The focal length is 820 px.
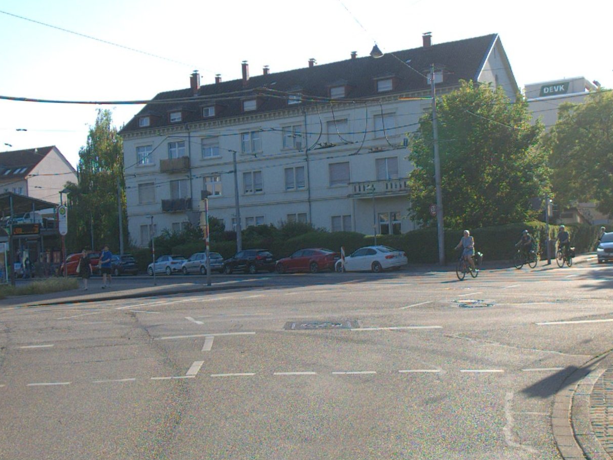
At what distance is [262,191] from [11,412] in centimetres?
6693

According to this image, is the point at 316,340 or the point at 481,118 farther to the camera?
the point at 481,118

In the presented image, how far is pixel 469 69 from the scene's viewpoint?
6677 centimetres

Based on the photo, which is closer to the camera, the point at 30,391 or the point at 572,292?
the point at 30,391

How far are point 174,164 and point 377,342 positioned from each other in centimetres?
6798

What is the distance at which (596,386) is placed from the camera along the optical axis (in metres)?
8.06

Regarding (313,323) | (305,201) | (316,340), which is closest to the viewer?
(316,340)

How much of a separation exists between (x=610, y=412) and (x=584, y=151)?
7611cm

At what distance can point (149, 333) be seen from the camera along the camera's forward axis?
13.8 m

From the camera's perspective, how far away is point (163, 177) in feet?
261

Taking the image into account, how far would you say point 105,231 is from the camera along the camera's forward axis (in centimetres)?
7458

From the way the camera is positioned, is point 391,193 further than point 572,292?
Yes

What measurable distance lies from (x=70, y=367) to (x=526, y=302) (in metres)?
9.88

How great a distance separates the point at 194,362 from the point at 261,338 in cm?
237

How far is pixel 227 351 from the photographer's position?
11.0 m

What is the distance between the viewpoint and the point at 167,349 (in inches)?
457

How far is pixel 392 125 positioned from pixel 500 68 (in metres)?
11.9

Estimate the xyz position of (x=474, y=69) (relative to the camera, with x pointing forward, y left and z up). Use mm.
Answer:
(66257, -13554, 12339)

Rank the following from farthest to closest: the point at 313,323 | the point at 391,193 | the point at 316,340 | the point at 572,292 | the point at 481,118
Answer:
the point at 391,193, the point at 481,118, the point at 572,292, the point at 313,323, the point at 316,340

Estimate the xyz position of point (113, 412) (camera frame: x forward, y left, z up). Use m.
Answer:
(7.48, 1.77, -1.59)

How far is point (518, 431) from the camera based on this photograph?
654 centimetres

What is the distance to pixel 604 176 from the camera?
3057 inches

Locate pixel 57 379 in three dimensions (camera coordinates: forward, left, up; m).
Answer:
(9.51, 2.90, -1.65)
